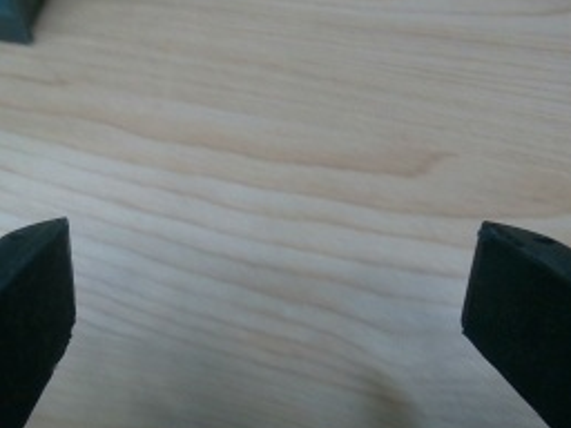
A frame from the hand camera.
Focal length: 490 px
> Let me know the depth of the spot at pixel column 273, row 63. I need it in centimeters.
around 18.7 cm
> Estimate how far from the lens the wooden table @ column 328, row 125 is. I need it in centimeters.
around 17.1 cm
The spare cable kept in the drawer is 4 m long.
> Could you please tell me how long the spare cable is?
4 m
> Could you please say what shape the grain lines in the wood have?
Long, wavy curves
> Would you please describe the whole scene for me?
The camera looks down at a light wooden surface with wavy grain. Two dark gripper fingers reach in from the left and right edges, with nothing held between them. A small part of a dark teal object shows in the top left corner.
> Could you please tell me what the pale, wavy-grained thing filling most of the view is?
It is a wooden surface, probably a tabletop.
